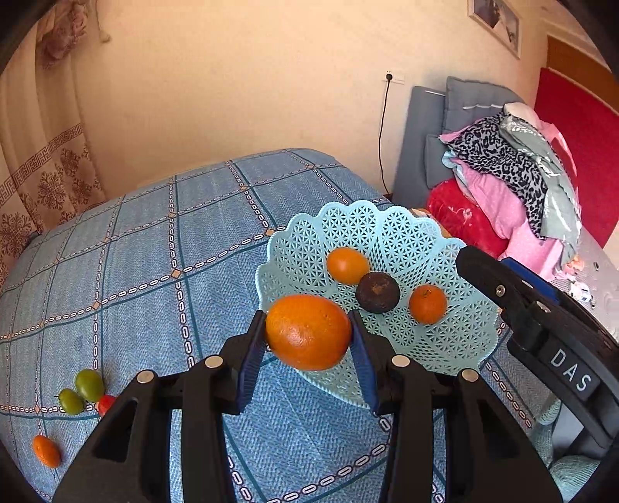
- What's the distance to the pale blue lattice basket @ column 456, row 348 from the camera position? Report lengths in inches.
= 6.5
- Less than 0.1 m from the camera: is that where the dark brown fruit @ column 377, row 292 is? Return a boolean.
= false
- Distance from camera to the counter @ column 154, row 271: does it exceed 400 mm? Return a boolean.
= false
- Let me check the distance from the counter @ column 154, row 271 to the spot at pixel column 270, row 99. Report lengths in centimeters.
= 95.4
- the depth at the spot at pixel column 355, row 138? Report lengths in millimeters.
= 1190
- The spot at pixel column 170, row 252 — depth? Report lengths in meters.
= 0.270
